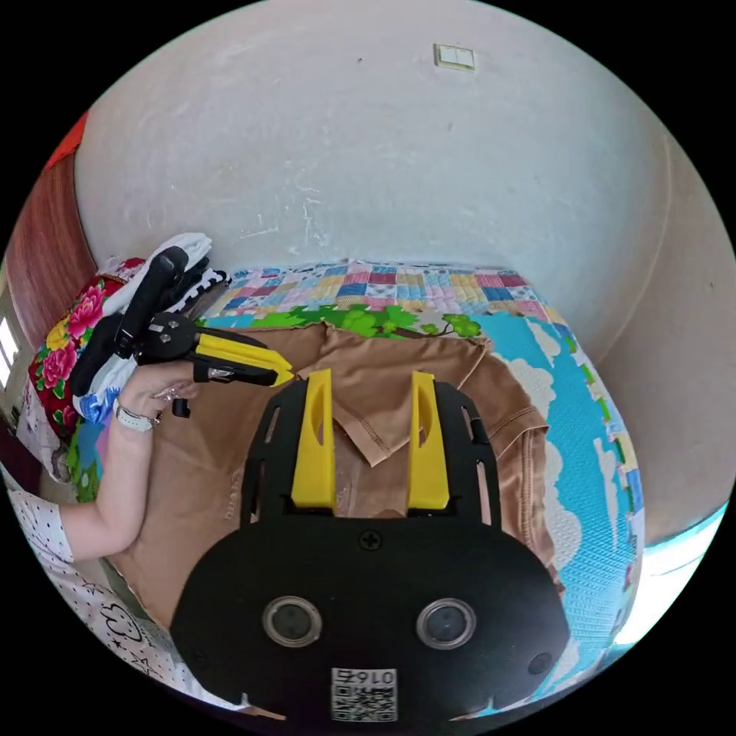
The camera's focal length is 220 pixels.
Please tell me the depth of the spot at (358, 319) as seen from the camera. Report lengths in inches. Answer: Depth: 18.8 in.
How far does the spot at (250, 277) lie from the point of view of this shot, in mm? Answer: The depth is 760 mm.
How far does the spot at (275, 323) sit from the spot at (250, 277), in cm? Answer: Around 46.3 cm.
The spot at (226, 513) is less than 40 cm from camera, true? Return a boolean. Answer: true
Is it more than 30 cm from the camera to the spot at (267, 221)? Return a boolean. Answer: true
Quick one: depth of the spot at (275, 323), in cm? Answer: Close to 49.8 cm.
